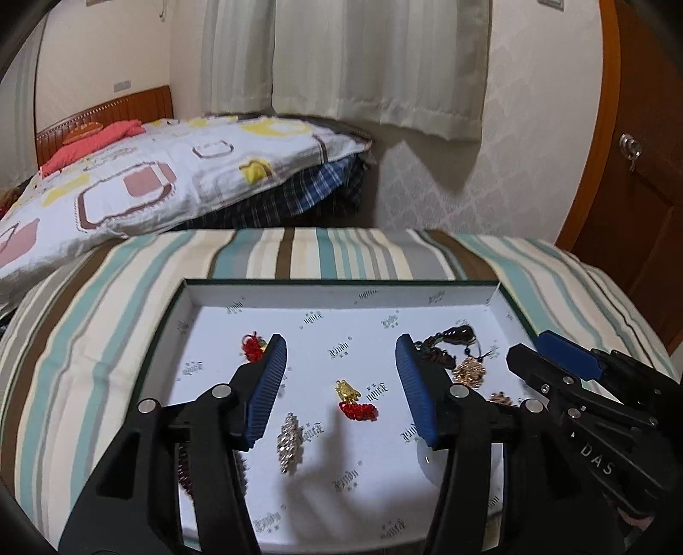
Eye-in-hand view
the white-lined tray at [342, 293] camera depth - 24.2 cm
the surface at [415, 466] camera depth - 14.0 cm
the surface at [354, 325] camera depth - 23.9 cm
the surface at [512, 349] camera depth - 13.2 cm
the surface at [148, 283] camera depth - 25.2 cm
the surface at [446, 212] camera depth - 83.7 cm
